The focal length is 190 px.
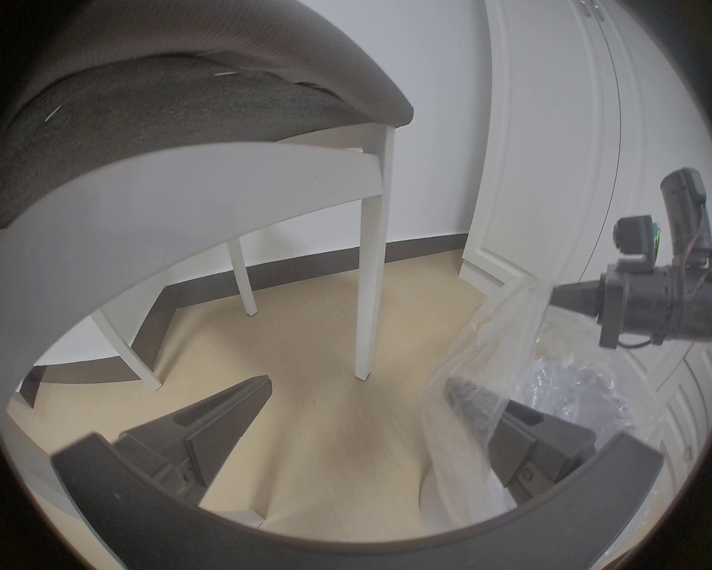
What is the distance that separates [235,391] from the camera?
0.068 m

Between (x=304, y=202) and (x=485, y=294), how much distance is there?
0.748 metres

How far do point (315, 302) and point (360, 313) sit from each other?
13.06 inches

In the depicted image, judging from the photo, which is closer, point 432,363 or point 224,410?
point 224,410

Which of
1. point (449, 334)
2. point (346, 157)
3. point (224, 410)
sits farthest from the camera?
point (449, 334)

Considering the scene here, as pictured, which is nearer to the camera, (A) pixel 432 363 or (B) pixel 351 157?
(B) pixel 351 157

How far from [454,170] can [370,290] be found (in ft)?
2.595

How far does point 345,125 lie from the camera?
157 millimetres

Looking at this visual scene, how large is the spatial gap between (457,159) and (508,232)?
42.3cm

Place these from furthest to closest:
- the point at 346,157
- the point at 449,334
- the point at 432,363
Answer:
1. the point at 449,334
2. the point at 432,363
3. the point at 346,157

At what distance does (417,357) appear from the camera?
423 mm

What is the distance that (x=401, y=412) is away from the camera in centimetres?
31.8

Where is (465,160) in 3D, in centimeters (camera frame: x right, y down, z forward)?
(49.9, -56.4, 68.5)

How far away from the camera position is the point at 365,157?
5.58 inches

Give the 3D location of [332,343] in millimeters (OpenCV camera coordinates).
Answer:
(-54, 142, 455)

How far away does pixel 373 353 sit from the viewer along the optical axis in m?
0.435

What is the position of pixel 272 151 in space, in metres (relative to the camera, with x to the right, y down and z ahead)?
(-0.037, -0.061, 0.071)

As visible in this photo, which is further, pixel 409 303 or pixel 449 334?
pixel 409 303

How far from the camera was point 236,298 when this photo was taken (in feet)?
1.902

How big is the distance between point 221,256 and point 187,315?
230 millimetres

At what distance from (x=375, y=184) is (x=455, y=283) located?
25.67 inches

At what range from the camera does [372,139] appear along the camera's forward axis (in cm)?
15.5

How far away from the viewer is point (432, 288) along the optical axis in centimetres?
66.2
